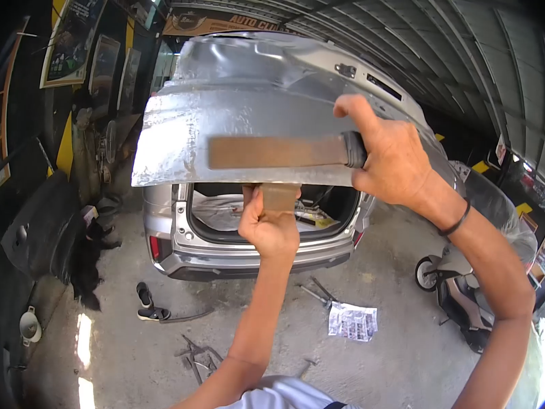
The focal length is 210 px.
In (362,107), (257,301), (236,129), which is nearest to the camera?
(362,107)

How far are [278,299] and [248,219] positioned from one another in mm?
133

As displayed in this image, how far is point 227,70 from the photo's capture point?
14.32 inches

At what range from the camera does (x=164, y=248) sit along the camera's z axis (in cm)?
101.3

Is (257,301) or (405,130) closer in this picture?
(405,130)

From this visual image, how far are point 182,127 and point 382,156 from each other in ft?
0.777

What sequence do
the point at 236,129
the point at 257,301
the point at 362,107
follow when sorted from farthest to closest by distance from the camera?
1. the point at 257,301
2. the point at 236,129
3. the point at 362,107

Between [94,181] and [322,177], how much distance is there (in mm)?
2879

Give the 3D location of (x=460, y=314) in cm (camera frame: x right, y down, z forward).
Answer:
(252.5, 143.0, 166.0)

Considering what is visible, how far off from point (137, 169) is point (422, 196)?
1.057ft

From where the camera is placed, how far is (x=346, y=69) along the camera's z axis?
0.476 m

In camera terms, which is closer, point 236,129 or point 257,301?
point 236,129

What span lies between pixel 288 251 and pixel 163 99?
27.8 cm

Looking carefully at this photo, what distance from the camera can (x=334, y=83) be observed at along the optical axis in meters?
0.528

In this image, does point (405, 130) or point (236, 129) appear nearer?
point (405, 130)

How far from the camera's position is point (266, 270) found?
0.916 feet

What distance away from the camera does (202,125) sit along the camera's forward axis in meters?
0.250

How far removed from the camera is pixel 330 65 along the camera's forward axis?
477 mm

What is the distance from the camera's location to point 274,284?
0.287 meters

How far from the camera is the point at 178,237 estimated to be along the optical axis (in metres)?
1.056

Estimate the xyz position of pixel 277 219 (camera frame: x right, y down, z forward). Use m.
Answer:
(0.007, 0.022, 0.303)

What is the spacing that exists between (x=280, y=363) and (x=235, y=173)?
149.3 cm

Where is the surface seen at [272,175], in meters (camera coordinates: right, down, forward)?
(0.000, -0.036, 0.261)
